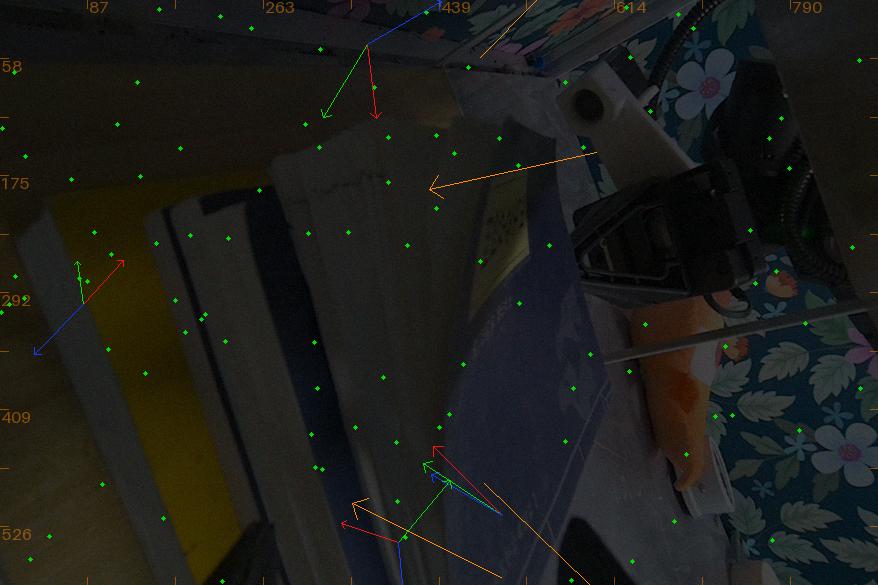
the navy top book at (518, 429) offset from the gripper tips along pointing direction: 6.1 cm.
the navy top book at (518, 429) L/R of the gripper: Right.
